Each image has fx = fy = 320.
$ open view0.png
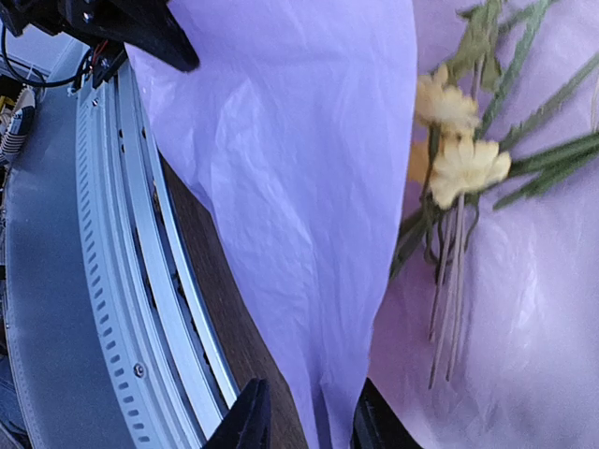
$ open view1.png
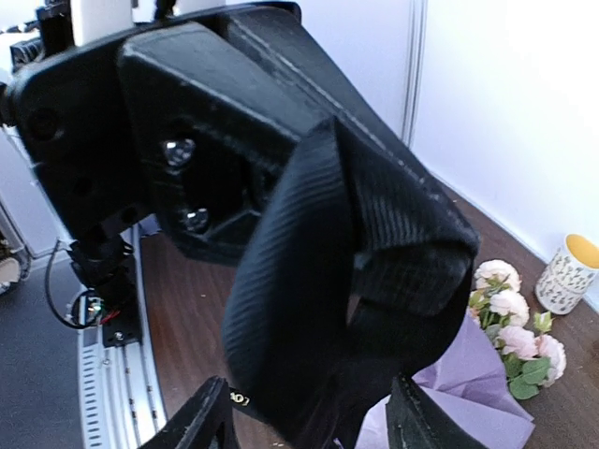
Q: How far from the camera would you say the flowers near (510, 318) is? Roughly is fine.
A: 373 millimetres.
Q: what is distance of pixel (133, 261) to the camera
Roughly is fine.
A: 546 millimetres.
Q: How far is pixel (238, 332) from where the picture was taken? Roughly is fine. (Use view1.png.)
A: 46 millimetres.
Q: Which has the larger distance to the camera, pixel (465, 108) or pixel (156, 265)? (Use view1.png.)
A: Pixel (465, 108).
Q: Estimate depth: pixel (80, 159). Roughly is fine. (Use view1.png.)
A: 62 millimetres.
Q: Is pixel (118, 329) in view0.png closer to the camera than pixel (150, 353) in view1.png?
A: Yes.
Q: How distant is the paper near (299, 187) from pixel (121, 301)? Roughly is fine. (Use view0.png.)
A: 180 millimetres.
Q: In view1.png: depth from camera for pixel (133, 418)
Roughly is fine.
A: 318 millimetres.
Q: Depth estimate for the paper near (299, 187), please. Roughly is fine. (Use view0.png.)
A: 101 millimetres.
